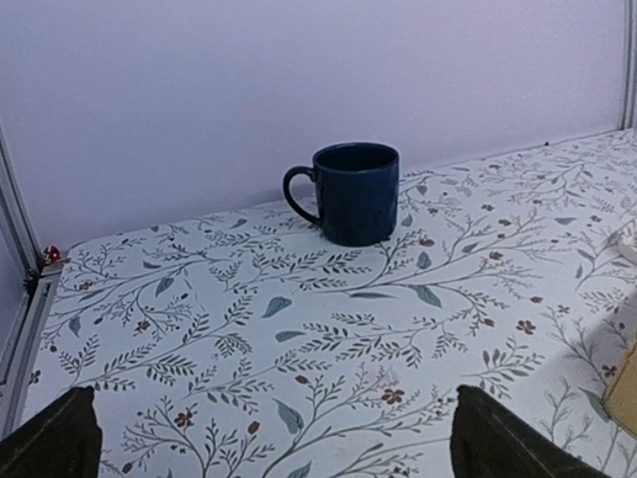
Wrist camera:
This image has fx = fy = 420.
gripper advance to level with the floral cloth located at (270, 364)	5.9 inches
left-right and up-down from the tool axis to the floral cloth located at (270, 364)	left 0.1 inches and down 5.6 inches
